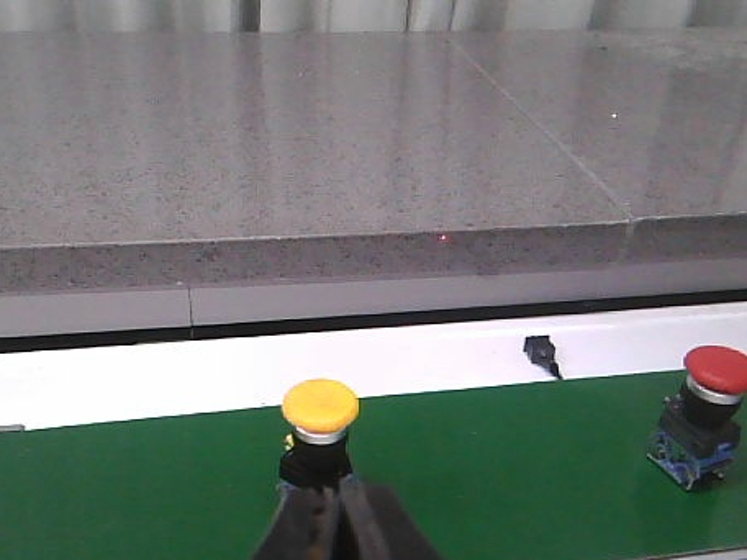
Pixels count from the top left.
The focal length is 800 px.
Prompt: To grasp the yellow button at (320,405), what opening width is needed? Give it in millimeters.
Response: I'd put it at 35 millimeters.

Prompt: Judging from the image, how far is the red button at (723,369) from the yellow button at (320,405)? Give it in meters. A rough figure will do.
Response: My estimate is 0.21 meters.

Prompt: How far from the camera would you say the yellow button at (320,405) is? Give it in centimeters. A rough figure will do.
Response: Its depth is about 37 centimeters.

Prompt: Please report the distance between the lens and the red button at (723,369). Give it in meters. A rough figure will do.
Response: It's about 0.42 meters away.

